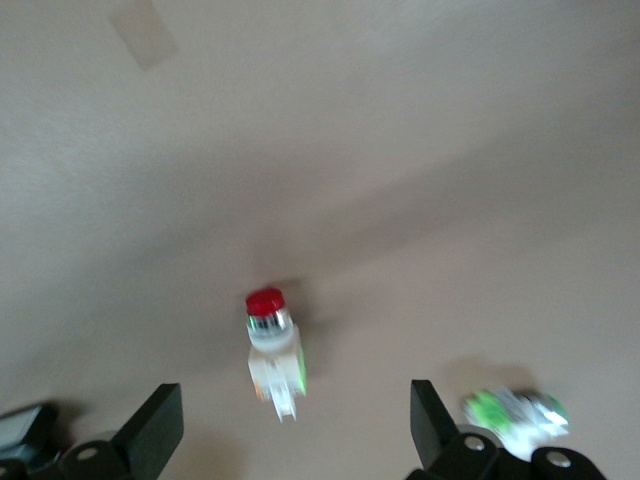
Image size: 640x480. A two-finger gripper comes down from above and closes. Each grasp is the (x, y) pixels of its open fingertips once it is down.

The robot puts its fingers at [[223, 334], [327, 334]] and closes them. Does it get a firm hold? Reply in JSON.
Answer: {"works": true}

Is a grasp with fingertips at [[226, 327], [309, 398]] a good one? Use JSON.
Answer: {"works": true}

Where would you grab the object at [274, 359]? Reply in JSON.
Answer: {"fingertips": [[238, 348], [314, 334]]}

